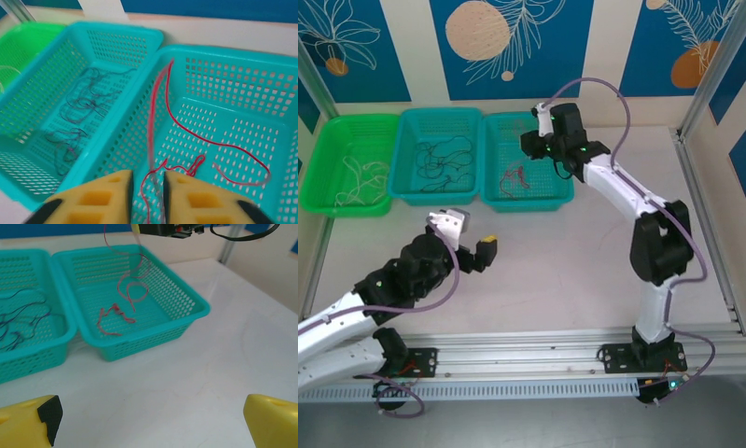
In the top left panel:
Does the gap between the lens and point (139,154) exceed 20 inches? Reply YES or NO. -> NO
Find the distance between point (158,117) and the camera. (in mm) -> 345 millimeters
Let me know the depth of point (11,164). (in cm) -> 31.9 centimeters
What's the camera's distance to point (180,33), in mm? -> 356 millimeters
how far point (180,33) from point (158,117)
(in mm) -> 163 millimeters
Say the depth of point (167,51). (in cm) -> 32.2 centimeters
